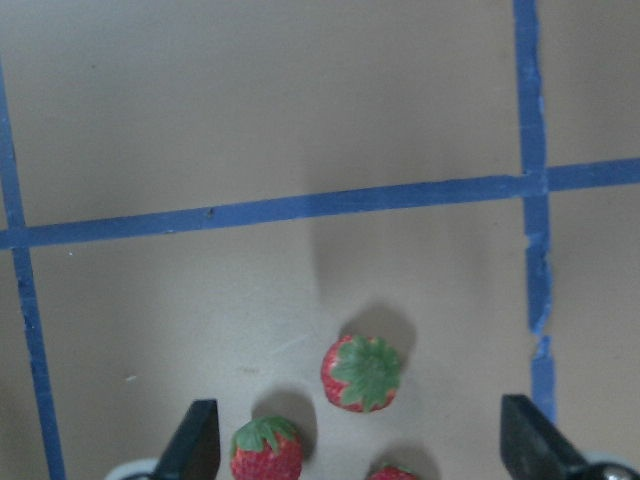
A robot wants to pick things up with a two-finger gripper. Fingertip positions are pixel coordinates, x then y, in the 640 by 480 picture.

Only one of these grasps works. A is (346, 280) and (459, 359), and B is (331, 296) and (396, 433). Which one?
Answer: B

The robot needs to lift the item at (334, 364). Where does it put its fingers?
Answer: [[301, 357], [425, 369]]

